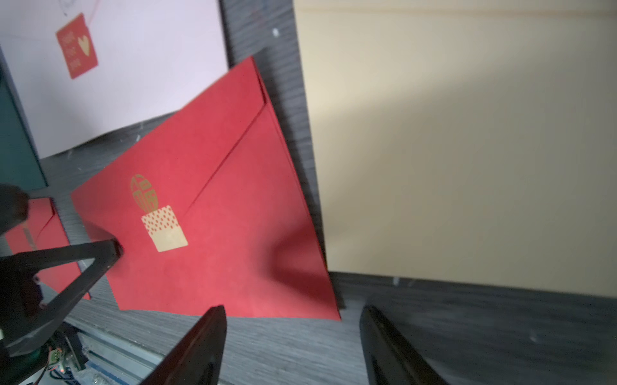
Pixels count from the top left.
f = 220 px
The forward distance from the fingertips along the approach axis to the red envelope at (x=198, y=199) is 4.1 centimetres.
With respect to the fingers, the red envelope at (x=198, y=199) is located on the left.
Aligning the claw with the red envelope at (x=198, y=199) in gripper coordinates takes 5.6 centimetres to the left and 3.2 centimetres up.
